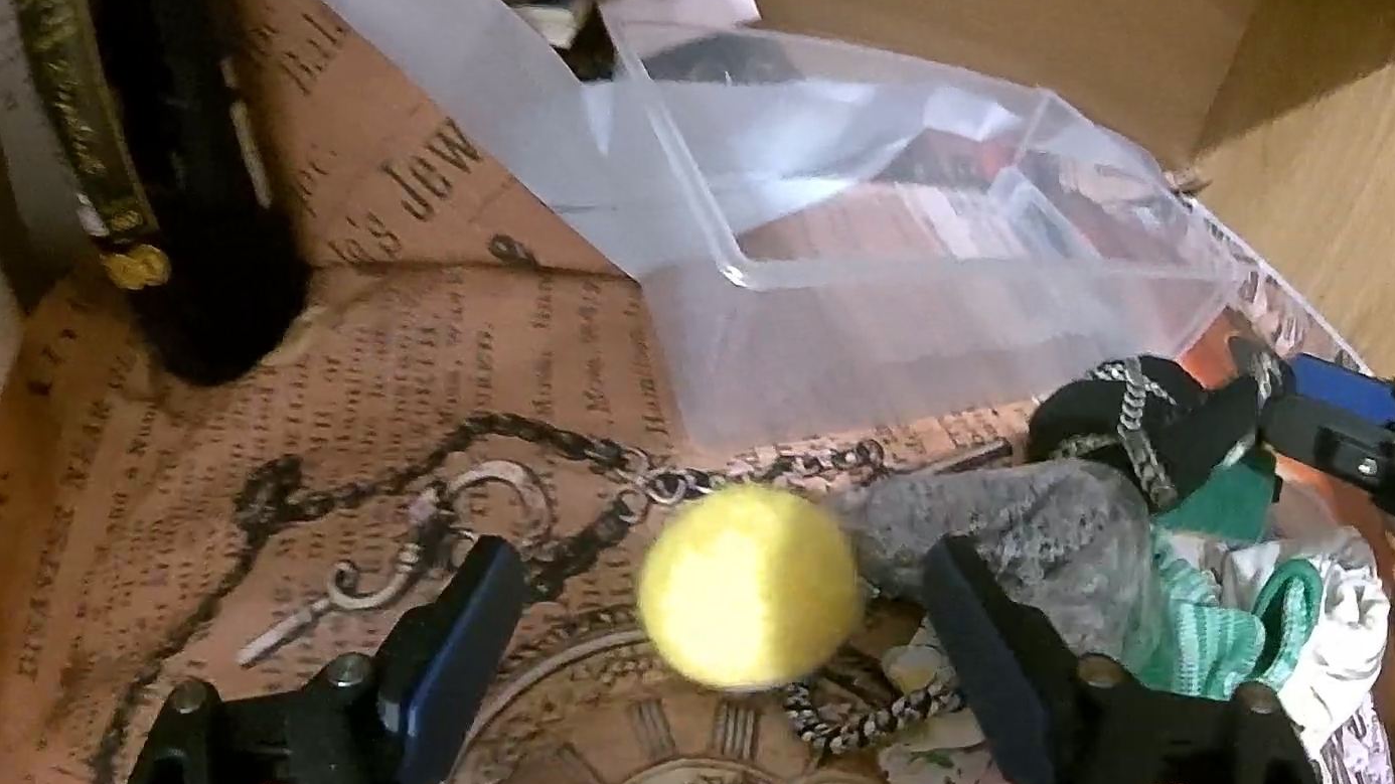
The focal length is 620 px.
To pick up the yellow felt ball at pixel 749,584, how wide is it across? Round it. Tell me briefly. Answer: Somewhere near 5 centimeters.
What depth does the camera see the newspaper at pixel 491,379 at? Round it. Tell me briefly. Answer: It's about 19 centimeters away.
